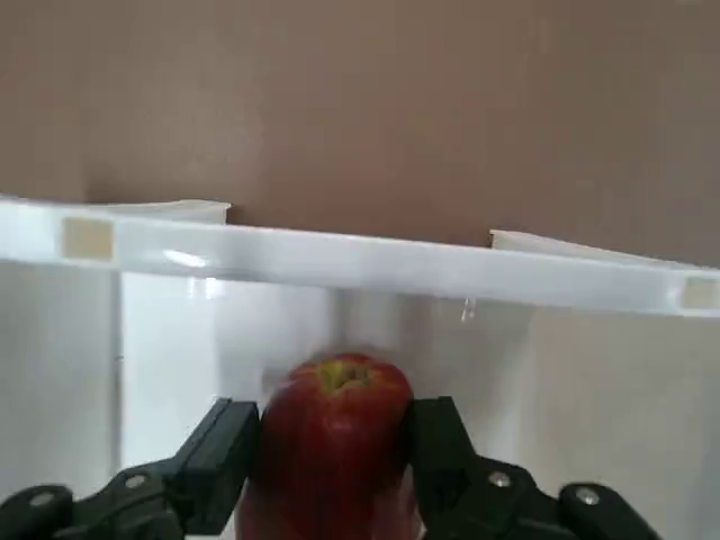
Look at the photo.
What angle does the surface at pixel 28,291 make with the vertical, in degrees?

6

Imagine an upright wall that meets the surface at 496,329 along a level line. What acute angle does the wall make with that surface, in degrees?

89

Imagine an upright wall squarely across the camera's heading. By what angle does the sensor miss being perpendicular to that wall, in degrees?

11

